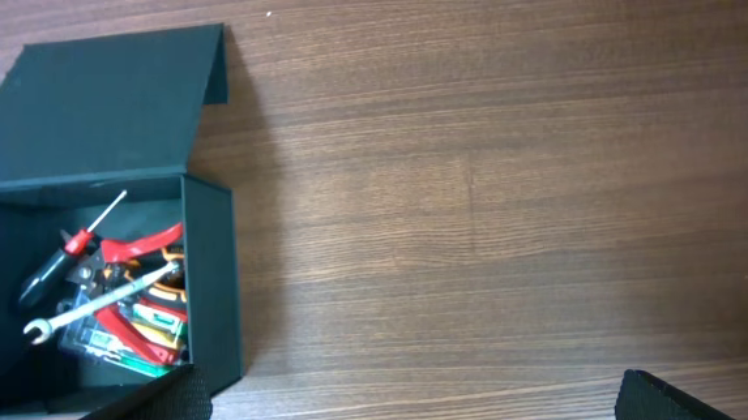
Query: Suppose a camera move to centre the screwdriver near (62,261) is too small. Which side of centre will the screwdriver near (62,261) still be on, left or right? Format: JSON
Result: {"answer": "left"}
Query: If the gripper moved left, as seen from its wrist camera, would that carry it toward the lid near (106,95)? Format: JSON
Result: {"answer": "yes"}
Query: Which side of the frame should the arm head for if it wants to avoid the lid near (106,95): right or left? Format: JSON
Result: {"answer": "right"}
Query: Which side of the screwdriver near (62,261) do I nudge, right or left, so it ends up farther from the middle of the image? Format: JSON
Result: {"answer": "right"}
